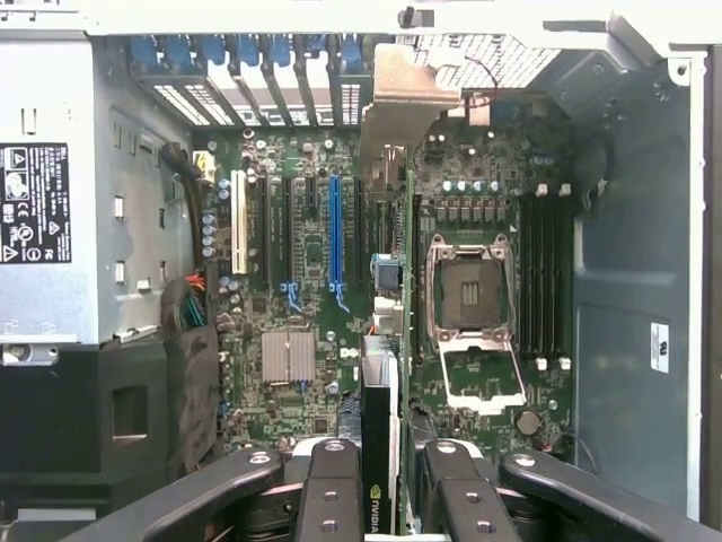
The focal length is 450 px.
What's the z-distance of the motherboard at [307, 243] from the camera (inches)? About 15.1in
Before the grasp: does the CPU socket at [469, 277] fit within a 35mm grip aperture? Nope
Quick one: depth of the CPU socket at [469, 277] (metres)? About 0.385m
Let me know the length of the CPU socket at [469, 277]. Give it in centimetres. About 14.0cm
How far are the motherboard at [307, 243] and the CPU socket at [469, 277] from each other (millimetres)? About 143mm
